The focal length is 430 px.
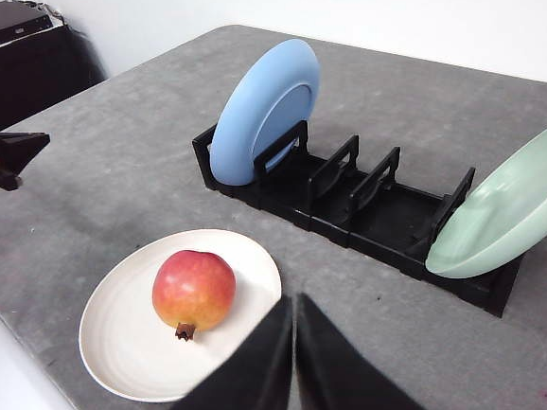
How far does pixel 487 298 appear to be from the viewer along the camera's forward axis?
39.2cm

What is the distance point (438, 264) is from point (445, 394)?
11.3 centimetres

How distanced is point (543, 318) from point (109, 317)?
421mm

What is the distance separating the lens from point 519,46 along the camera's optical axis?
691 mm

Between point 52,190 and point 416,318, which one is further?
point 52,190

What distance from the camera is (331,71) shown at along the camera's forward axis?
2.718ft

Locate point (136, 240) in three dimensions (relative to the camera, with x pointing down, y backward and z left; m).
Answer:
(0.045, -0.546, 0.171)

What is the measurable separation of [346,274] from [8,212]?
49.0 centimetres

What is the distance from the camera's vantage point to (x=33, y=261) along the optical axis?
545mm

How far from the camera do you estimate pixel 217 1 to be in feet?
3.60

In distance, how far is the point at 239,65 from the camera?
0.91 meters

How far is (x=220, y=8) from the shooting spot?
110.1cm

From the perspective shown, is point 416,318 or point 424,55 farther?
point 424,55

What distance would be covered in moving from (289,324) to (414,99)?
67.7 cm

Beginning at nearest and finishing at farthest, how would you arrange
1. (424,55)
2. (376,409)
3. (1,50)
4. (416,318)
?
(376,409) → (416,318) → (424,55) → (1,50)

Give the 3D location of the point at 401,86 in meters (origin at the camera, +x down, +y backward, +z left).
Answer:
(-0.208, -0.746, -0.226)

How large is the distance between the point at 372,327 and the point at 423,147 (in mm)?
309

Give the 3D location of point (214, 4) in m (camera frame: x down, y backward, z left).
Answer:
(-0.513, -1.110, 0.151)

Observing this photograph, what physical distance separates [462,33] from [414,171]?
0.34 metres

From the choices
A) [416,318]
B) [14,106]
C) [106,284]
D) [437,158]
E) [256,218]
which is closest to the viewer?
[416,318]

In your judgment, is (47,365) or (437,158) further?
(437,158)

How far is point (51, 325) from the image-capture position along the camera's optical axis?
0.47m

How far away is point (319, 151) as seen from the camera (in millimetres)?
639
